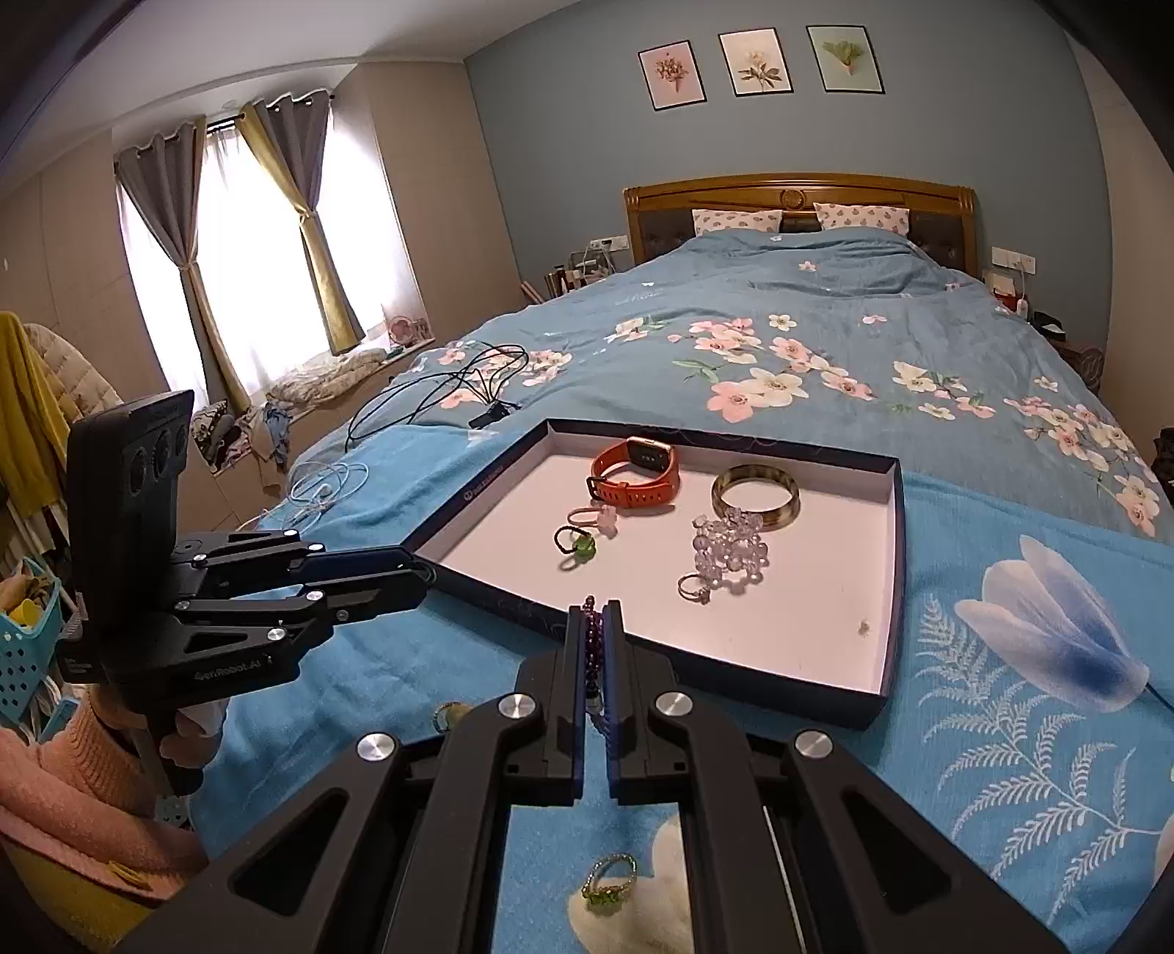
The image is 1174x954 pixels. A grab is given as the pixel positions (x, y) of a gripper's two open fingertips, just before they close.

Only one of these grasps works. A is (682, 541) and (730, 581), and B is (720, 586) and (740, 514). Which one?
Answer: A

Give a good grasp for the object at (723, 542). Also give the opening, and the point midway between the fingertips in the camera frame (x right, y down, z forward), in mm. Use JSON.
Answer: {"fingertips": [[679, 547], [783, 547]], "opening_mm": 65, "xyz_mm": [85, 24, 262]}

